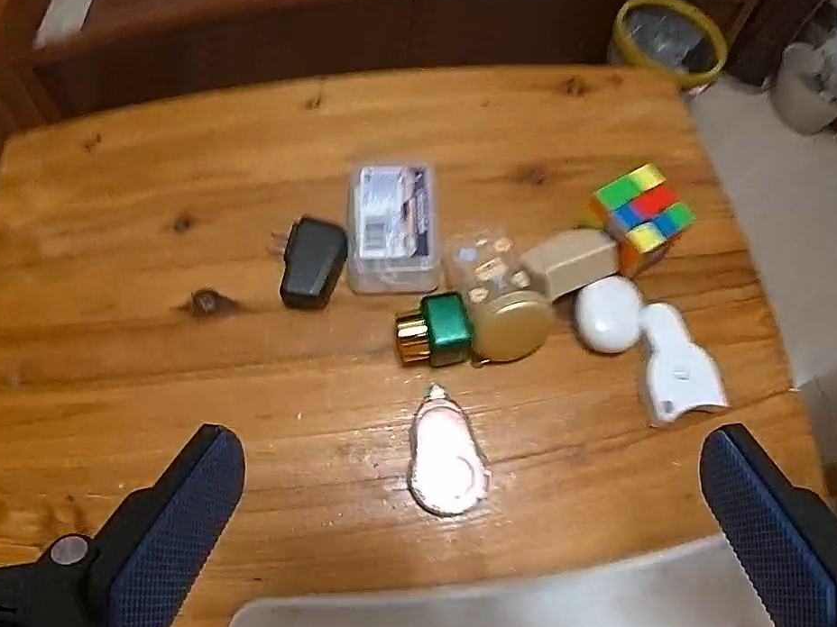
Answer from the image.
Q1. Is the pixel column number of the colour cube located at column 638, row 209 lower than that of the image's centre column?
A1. no

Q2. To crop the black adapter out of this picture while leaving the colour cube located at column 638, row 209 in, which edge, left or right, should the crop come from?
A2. left

